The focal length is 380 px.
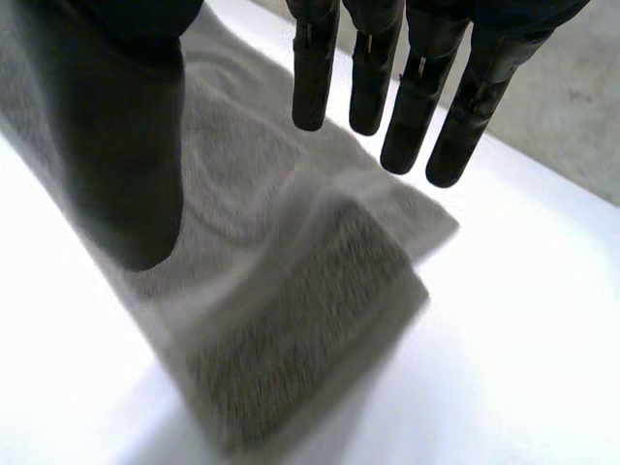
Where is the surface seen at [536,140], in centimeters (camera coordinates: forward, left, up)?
(61.2, -37.1, 14.3)

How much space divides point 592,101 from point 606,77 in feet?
0.108

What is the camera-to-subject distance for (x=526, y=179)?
548 millimetres

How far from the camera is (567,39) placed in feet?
1.762

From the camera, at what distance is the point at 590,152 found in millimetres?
581

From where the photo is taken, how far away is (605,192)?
1.945 feet

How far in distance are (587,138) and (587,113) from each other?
0.037m

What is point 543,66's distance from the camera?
0.565m

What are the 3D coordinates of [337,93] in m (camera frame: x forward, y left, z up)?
(0.555, -0.045, 0.198)

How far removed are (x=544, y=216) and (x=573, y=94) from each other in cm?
22.4

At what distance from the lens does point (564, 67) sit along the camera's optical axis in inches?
21.75

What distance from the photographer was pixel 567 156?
599 millimetres

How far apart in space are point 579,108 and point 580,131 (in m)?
0.034

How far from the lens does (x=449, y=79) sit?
0.632m

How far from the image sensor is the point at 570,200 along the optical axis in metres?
0.541

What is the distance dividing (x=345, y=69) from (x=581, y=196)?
41.5 cm

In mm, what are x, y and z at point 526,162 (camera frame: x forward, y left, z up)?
(593, -344, 105)

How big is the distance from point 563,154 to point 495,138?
0.341ft
